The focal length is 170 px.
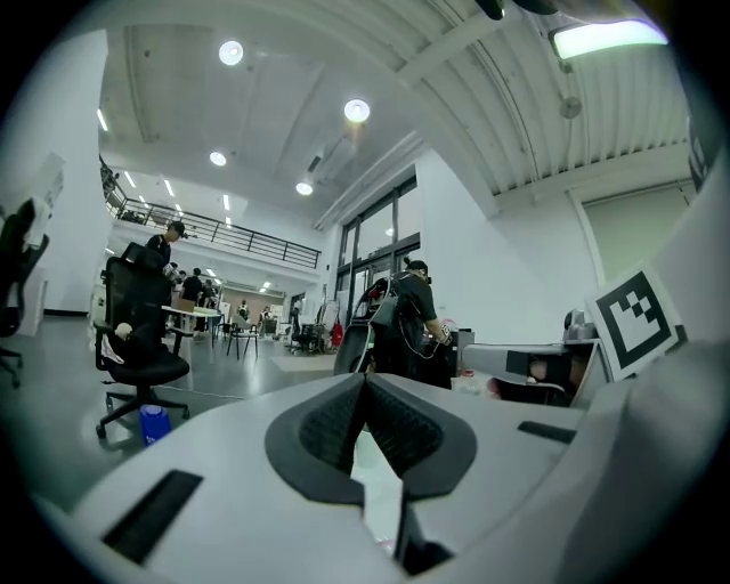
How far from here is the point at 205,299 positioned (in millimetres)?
3841

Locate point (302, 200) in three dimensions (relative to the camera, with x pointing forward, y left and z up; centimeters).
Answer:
(616.7, 234.4, 346.4)

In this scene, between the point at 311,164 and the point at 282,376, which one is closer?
the point at 282,376

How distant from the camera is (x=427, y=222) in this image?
9.739 ft

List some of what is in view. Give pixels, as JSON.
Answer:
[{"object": "glaring strip lamp", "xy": [605, 38]}]

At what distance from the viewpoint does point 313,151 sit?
3980 mm

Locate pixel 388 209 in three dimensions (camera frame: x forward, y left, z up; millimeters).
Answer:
(4575, -724, 2219)

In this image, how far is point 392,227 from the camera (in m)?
4.180

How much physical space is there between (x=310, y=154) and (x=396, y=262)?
401.1 centimetres

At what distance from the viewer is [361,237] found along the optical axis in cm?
542.6

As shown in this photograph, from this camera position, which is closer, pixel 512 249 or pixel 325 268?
pixel 512 249

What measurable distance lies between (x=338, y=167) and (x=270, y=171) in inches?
101.74

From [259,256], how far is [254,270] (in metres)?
0.586

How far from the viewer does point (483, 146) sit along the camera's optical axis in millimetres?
1303

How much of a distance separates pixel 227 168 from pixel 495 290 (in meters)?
8.178

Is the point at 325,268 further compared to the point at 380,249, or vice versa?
the point at 325,268

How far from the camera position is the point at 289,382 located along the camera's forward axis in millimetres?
2079

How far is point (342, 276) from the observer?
227.90 inches
